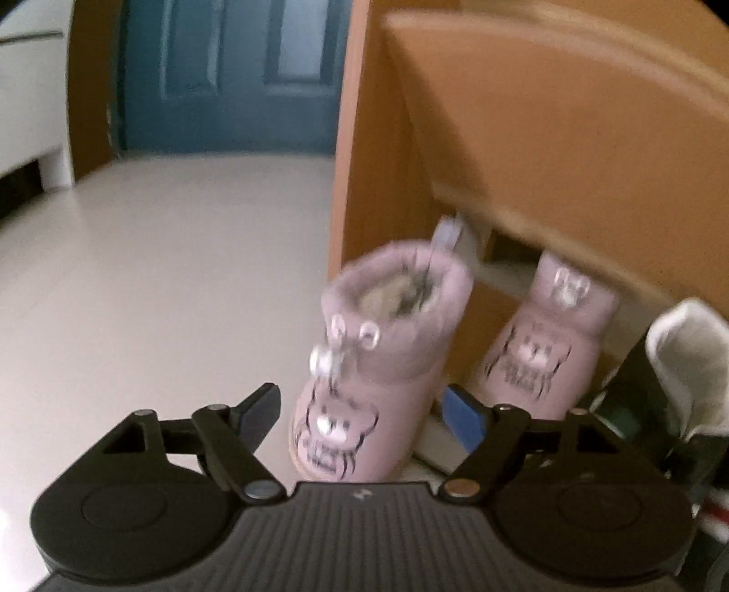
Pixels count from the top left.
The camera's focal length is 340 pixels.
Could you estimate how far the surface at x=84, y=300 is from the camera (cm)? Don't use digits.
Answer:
Thirty centimetres.
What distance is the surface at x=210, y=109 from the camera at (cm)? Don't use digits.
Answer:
Seventy-six centimetres.
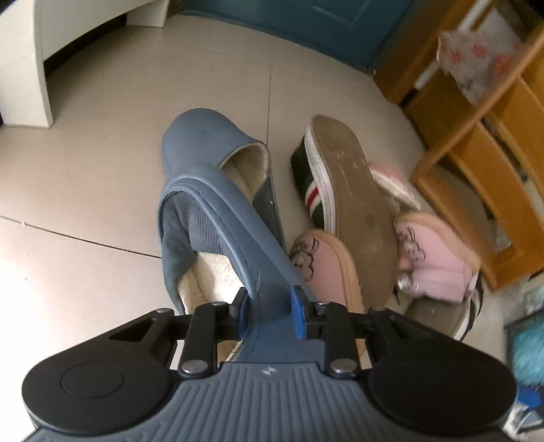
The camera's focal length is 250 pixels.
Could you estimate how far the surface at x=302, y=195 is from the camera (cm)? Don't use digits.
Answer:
Thirty-six centimetres.
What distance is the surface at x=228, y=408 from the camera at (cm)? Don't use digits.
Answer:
Five centimetres.
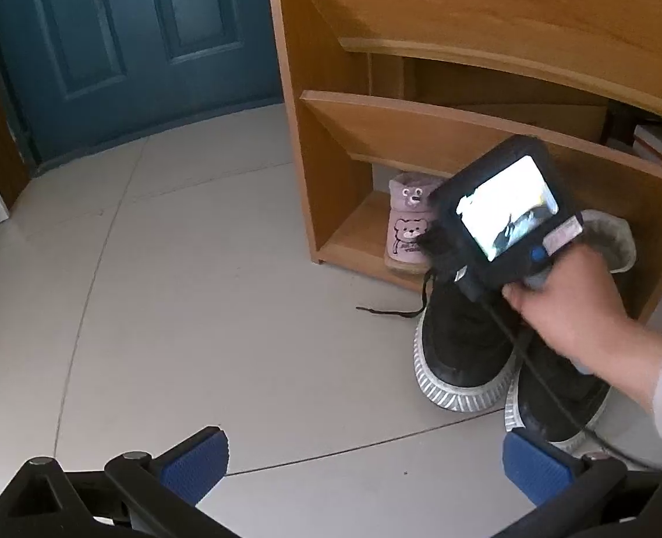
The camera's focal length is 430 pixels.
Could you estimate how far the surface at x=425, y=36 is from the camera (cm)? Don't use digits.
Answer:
Forty centimetres.
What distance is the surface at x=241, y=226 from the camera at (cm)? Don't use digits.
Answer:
Sixty-six centimetres.
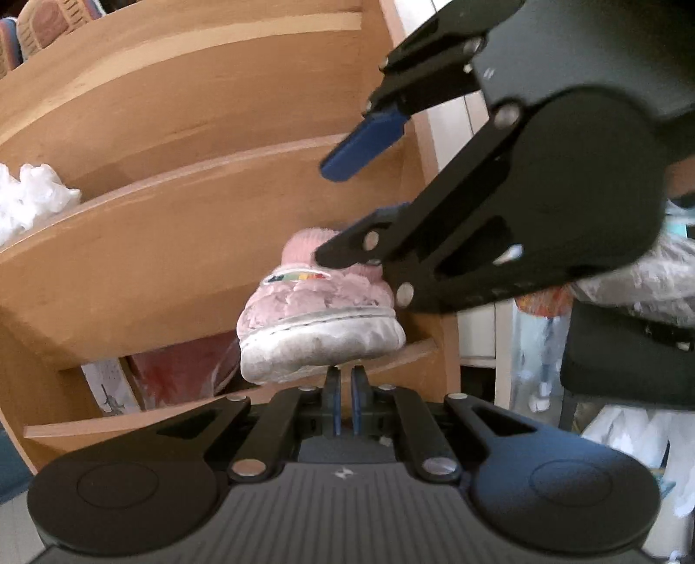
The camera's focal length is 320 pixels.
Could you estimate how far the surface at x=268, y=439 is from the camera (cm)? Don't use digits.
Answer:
Seven centimetres.
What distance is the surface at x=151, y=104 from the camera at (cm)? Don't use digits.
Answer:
Twenty centimetres.
